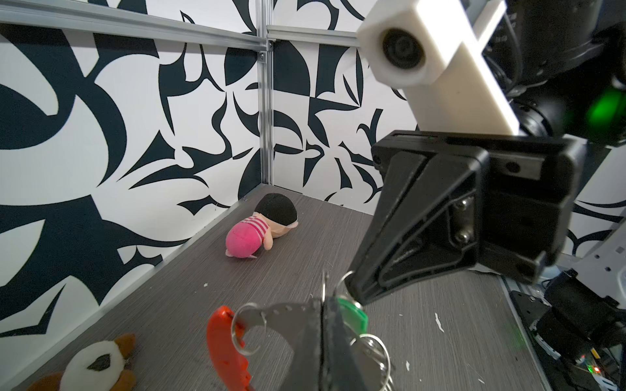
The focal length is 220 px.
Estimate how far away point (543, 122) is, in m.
0.14
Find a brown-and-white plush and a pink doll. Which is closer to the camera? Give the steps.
Brown-and-white plush: pixel (94, 371), depth ≈ 28.0 cm
Pink doll: pixel (272, 220), depth ≈ 52.6 cm
Compare the depths: 28.0 < 52.6
Closer: brown-and-white plush
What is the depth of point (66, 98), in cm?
30.7
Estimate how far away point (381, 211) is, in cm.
11.5
